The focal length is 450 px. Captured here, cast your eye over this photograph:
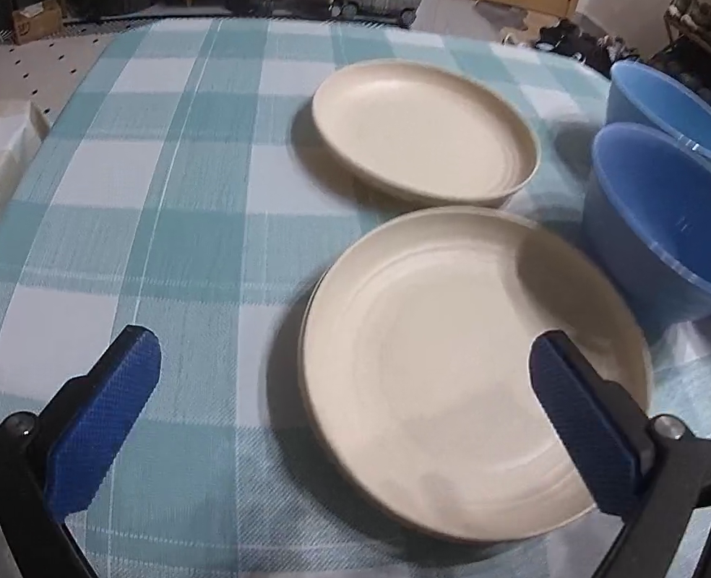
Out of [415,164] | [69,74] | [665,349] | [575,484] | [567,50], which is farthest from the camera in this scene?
[567,50]

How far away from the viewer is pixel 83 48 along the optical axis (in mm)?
1371

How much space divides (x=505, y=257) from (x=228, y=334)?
204 mm

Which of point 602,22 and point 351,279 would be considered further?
point 602,22

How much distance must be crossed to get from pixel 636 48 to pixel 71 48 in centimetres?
312.8

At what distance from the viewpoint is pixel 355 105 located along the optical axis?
0.421 m

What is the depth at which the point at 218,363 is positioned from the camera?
0.255 metres

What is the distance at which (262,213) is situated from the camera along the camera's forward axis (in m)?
0.329

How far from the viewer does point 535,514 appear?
0.211 metres

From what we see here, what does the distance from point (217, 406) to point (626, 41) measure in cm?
303.7

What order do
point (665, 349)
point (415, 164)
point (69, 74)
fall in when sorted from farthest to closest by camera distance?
1. point (69, 74)
2. point (415, 164)
3. point (665, 349)

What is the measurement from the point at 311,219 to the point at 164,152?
149 mm

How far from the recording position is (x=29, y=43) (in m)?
1.387

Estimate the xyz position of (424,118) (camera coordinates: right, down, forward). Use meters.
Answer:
(0.073, -0.175, 0.432)

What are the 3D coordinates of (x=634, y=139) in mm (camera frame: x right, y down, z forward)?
(254, -122, 324)

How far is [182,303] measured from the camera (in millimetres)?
273

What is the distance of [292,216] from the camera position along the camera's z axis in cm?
33.1

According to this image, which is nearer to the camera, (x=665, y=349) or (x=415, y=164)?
(x=665, y=349)

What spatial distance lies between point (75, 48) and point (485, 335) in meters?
1.948

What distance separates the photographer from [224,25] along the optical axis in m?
0.510

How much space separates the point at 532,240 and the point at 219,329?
230 millimetres

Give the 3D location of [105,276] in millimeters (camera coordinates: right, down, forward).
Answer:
(-173, -2, 272)

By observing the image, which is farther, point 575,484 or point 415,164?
point 415,164
